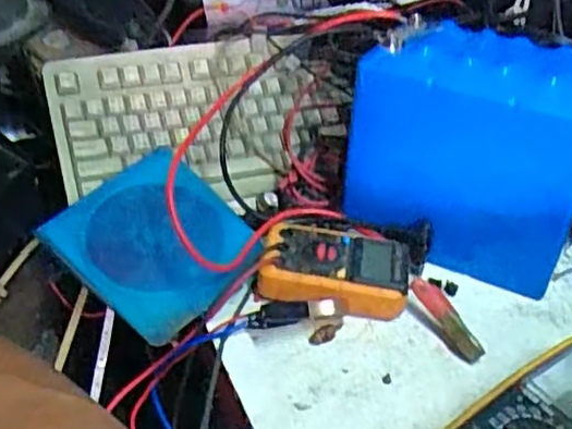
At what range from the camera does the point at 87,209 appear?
571 mm

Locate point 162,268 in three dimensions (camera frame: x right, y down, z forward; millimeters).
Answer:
(-97, 43, 549)

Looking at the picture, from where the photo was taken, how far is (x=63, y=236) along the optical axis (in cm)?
54.9

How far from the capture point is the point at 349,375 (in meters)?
0.485

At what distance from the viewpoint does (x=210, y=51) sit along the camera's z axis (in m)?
0.670

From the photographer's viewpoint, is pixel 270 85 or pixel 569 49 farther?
pixel 270 85

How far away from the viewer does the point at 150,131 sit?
63.2 cm

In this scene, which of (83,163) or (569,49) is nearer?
(569,49)

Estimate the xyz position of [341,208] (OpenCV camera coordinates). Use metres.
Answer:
(0.048, -0.005, 0.602)

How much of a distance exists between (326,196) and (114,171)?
189 millimetres

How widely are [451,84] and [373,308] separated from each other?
0.176 m

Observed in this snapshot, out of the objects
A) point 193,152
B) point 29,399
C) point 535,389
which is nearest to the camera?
point 29,399

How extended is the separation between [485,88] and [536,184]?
8.6 cm

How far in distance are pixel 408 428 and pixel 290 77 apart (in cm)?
36.9

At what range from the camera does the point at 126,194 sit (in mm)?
586

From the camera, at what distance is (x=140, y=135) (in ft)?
2.067

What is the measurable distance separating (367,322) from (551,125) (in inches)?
7.67

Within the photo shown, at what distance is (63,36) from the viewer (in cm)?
74.5

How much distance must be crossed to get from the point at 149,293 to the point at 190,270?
3.7 cm

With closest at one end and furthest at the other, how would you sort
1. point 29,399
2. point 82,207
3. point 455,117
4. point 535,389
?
point 29,399
point 535,389
point 455,117
point 82,207

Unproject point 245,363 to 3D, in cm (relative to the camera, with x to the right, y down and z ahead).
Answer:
(-2.8, 10.5, 48.9)

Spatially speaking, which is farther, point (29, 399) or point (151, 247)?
point (151, 247)

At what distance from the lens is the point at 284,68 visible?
67.2cm
